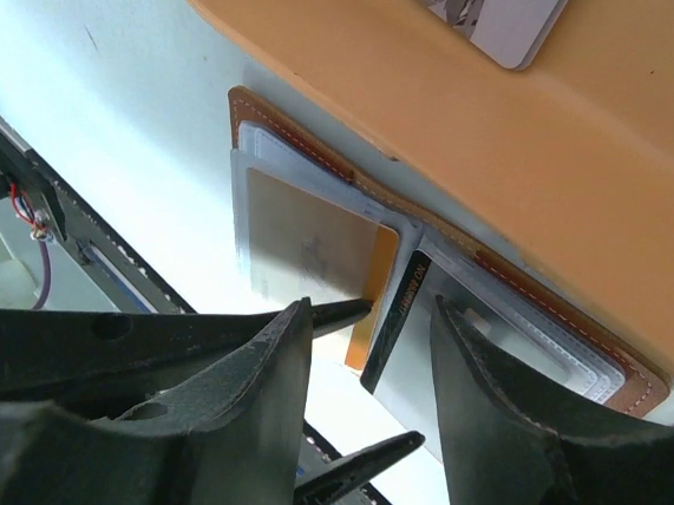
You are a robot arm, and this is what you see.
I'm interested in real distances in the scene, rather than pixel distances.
The distance of pixel (340, 373) from pixel (175, 352) is about 4 in.
Pixel (201, 246) lies at roughly 11 in from the camera.
The depth of pixel (175, 352) is 6 in.
Seen from the camera, of pixel (373, 328) and pixel (544, 284) the further one is pixel (373, 328).
